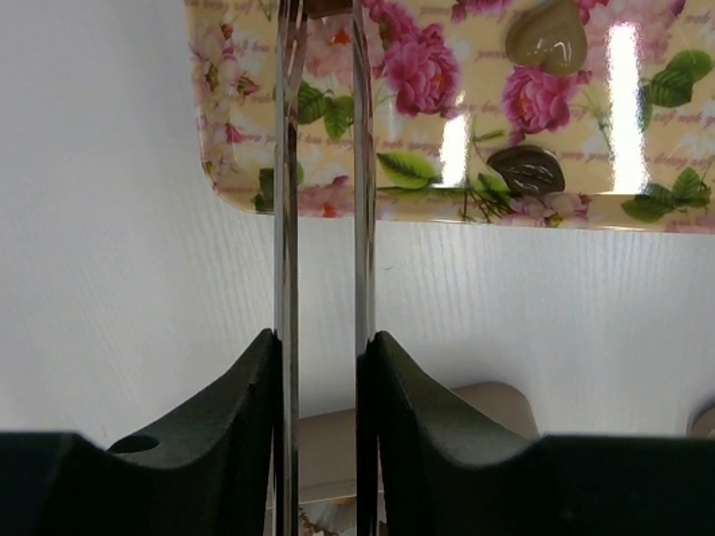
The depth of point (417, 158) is 22.6 cm.
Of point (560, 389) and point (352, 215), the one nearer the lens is point (352, 215).
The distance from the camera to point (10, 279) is 27.0 cm.
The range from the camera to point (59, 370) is 29.2 cm.
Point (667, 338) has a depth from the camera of 25.3 cm.
